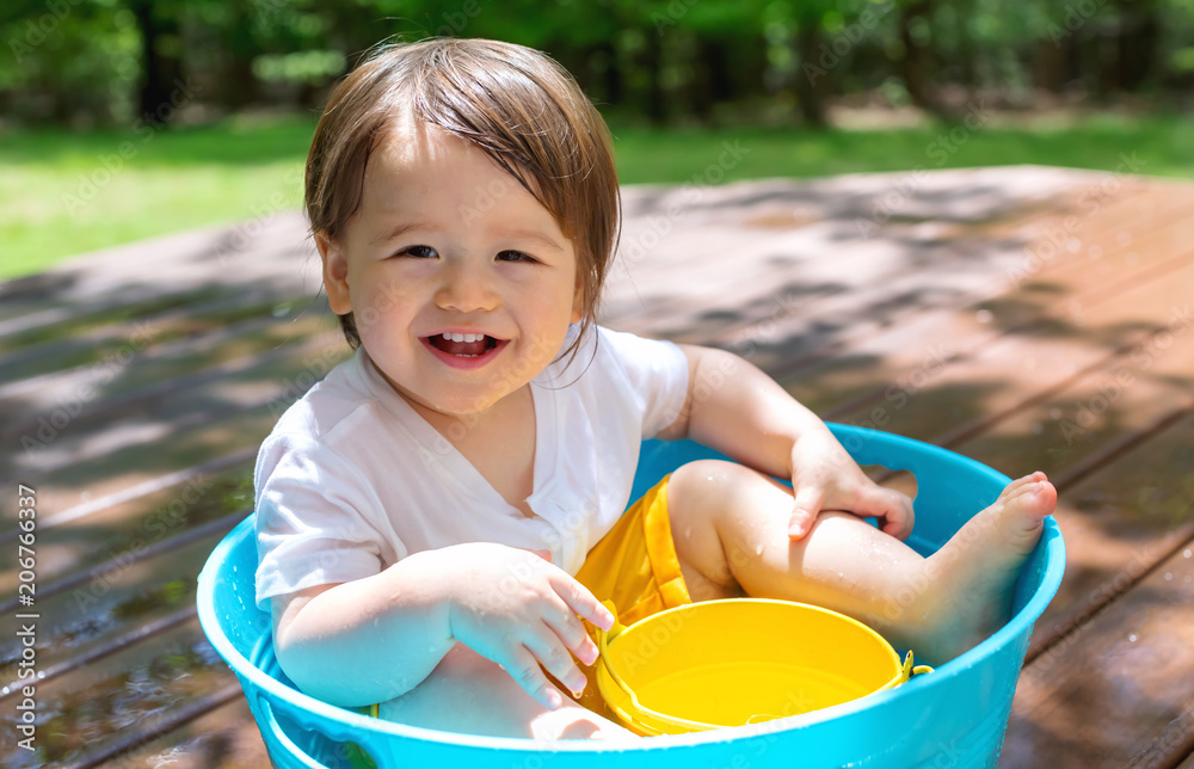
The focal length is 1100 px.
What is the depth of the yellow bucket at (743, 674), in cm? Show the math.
Opposite edges: (602, 697), (912, 653)
True size ≈ 34.1 cm
Size in pixels = √((912 - 602)² + (697 - 653)²) = 313 px
Distance from the camera = focal length × true size / size in pixels = 1100 × 34.1 / 313 = 119.8 cm
